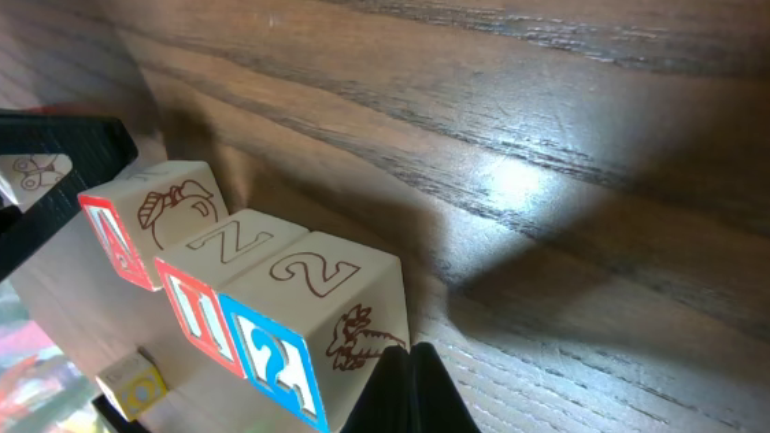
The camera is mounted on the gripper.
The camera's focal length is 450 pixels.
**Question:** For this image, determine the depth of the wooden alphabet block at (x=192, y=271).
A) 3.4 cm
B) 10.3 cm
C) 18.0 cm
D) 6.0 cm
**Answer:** B)

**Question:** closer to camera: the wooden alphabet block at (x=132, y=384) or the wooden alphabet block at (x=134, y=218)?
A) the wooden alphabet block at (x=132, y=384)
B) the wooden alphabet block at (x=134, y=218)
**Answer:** B)

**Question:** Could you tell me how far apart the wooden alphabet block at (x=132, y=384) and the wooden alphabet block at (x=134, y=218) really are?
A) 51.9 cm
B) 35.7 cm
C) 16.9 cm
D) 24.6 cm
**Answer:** D)

